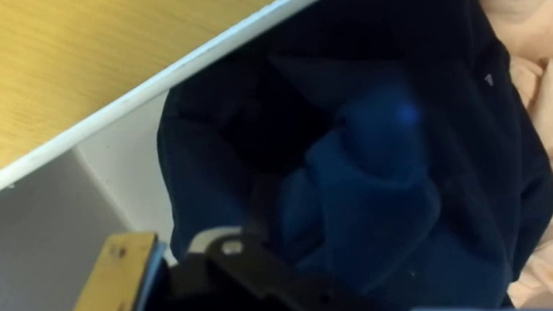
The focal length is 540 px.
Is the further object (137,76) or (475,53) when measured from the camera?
(137,76)

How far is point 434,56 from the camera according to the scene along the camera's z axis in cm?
25.6

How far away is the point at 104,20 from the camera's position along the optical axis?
0.333 metres

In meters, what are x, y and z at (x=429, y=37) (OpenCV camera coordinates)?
(0.075, -0.058, 0.257)

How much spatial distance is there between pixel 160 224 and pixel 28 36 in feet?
0.465

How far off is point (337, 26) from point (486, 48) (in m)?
0.080

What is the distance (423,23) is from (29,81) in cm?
24.0

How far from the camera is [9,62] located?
34.3 cm

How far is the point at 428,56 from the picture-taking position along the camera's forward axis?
256 mm

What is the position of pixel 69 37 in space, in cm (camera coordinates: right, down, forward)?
(-12.3, -7.1, 33.7)

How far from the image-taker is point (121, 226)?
368mm

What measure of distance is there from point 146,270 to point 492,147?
0.582ft

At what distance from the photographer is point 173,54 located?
0.337m

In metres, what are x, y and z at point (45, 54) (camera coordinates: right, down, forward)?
(-0.138, -0.061, 0.341)

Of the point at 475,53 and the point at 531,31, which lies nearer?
the point at 475,53

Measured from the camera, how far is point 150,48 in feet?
1.104

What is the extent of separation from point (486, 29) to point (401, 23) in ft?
0.161

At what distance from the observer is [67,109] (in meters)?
0.351

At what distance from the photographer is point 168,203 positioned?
1.209 feet
